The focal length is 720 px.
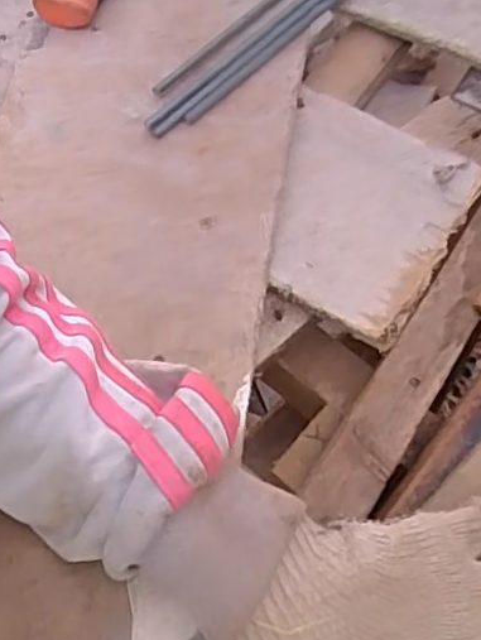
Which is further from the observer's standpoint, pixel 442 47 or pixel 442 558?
pixel 442 47

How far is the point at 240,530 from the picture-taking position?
1.065 ft

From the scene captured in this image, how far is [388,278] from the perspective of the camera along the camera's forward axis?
1.458 ft

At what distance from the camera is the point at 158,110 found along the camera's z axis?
471mm

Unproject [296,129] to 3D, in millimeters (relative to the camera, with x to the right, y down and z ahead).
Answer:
(37, -131, 484)

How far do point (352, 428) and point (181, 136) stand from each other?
0.217 meters

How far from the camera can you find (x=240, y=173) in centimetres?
46.4

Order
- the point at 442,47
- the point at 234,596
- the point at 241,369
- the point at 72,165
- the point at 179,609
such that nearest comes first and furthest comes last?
1. the point at 234,596
2. the point at 179,609
3. the point at 241,369
4. the point at 72,165
5. the point at 442,47

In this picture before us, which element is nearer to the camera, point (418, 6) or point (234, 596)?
point (234, 596)

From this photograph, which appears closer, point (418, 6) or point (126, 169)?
point (126, 169)

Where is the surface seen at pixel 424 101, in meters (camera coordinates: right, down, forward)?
(0.132, -0.159, 0.523)

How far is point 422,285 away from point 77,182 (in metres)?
0.226

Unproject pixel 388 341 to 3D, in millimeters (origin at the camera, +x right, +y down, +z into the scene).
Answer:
(83, 10, 430)

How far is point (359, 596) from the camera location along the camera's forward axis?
327mm

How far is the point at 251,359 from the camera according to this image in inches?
16.62

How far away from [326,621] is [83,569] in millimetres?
127

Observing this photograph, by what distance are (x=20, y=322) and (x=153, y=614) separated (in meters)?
0.157

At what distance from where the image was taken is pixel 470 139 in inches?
20.27

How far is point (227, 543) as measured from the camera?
32.1cm

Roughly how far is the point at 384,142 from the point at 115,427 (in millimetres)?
279

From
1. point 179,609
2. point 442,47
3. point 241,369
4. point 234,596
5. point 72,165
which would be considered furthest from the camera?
point 442,47

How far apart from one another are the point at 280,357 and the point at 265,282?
55 millimetres

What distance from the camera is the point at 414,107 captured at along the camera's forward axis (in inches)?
20.62
